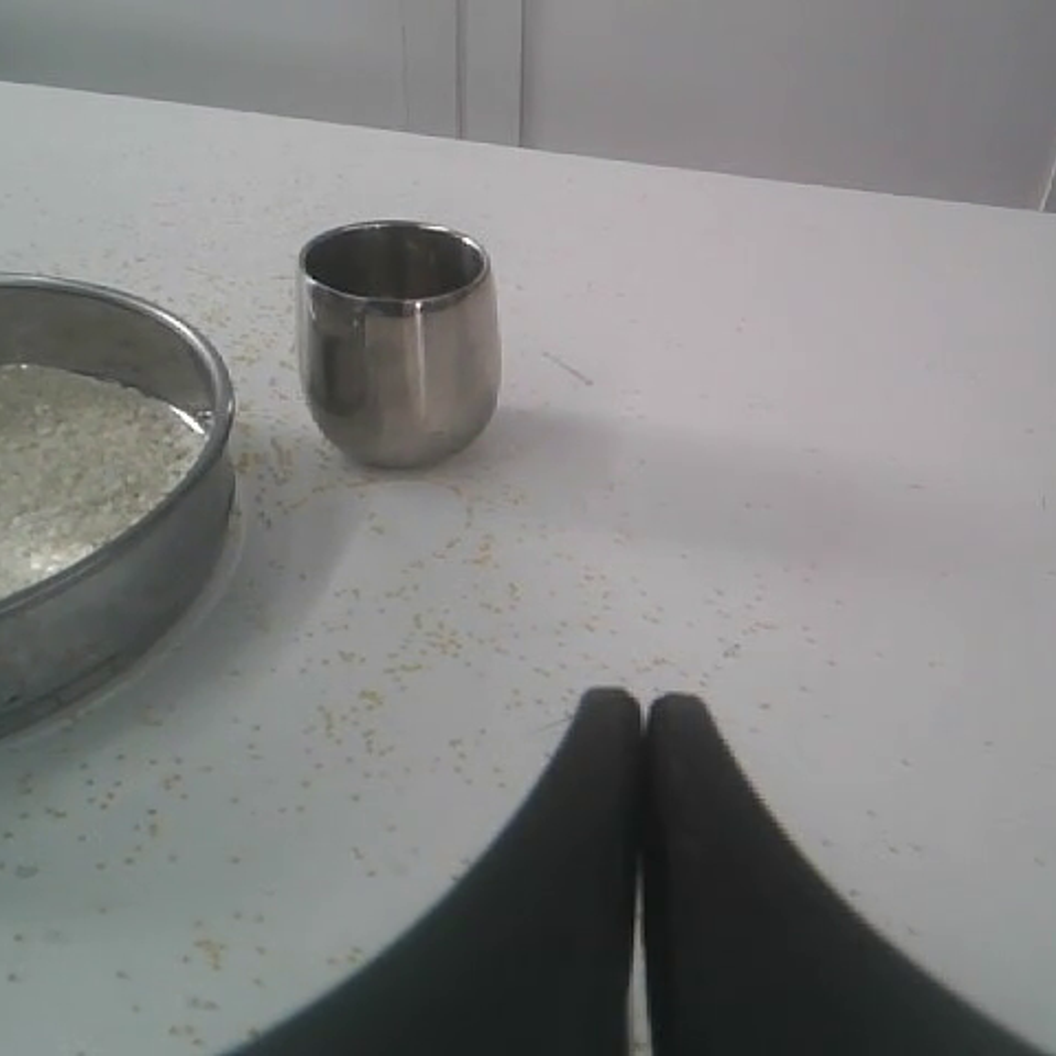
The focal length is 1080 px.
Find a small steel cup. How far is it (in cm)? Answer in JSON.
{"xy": [399, 339], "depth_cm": 36.9}
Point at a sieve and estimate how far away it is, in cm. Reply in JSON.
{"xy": [97, 597], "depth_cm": 29.9}
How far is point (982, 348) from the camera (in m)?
0.53
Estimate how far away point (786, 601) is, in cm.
37.1
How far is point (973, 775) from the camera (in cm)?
31.8
